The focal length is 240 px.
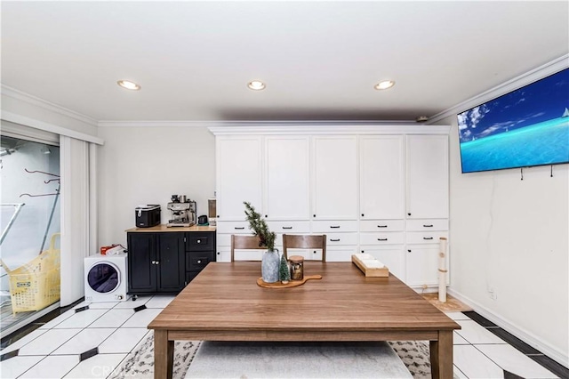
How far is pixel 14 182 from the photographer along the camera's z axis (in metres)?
2.50

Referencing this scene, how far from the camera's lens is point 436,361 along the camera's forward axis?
119 cm

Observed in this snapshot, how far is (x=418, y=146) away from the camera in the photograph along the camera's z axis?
305 centimetres

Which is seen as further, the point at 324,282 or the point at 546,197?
the point at 546,197

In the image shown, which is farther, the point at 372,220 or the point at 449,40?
the point at 372,220

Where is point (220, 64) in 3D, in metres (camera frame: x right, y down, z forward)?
(-0.51, -0.98, 1.86)

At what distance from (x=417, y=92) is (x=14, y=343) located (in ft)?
15.0

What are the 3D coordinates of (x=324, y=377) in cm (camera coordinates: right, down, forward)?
(19, 92, 116)

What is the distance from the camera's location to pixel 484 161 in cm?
242

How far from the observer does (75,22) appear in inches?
54.6

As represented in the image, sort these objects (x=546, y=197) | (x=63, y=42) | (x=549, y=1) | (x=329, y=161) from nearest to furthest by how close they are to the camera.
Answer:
(x=549, y=1) < (x=63, y=42) < (x=546, y=197) < (x=329, y=161)

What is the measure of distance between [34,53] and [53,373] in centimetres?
238

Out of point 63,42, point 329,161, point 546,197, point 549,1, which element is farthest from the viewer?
point 329,161

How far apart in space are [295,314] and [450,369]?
2.63ft

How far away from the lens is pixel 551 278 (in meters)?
1.96

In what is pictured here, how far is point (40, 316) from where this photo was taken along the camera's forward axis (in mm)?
2652

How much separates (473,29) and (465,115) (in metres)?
1.39

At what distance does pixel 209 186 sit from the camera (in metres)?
3.56

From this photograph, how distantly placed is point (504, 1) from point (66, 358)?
12.8 ft

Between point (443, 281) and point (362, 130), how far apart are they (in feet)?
6.96

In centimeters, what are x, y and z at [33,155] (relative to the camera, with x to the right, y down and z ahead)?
(-284, -39, 269)

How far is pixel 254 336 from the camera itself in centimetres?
117
